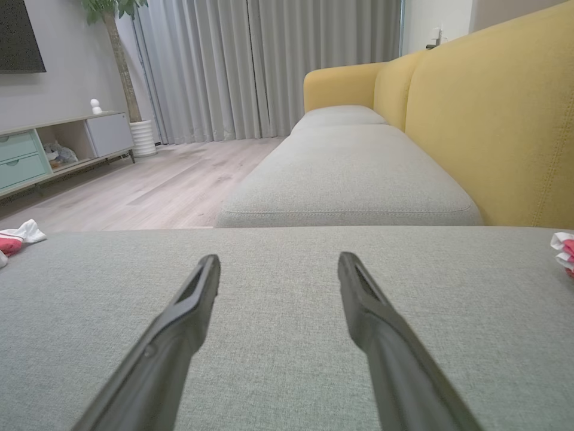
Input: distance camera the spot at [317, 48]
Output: approximately 11.1 feet
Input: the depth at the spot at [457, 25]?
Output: approximately 5.5 feet
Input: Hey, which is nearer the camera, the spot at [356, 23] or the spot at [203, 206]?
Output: the spot at [203, 206]
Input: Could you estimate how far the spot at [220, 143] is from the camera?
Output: approximately 12.0 feet
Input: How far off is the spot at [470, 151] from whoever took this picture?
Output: approximately 2.4 feet
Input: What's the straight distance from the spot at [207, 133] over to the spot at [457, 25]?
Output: approximately 9.7 feet
